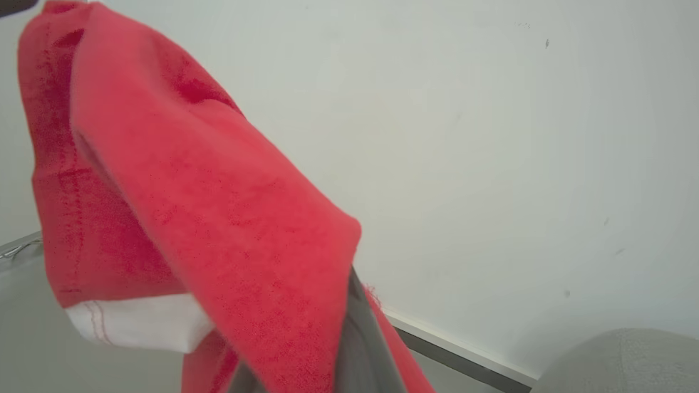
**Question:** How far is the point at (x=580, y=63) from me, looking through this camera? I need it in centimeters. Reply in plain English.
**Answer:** Measured from the camera, the point at (x=580, y=63) is 45.3 cm away.

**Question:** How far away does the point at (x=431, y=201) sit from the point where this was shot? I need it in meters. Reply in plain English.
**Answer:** From the lens, the point at (x=431, y=201) is about 0.595 m away.

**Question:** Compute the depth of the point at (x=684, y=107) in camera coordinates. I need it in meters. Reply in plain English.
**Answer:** In camera coordinates, the point at (x=684, y=107) has a depth of 0.414 m.

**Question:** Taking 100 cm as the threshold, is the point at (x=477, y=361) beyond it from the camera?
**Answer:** No.

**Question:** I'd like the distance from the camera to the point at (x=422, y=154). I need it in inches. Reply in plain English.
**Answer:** The point at (x=422, y=154) lies at roughly 22.8 in from the camera.

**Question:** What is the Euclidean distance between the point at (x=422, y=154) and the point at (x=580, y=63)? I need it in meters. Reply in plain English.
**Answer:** The 3D distance between the point at (x=422, y=154) and the point at (x=580, y=63) comes to 0.230 m.

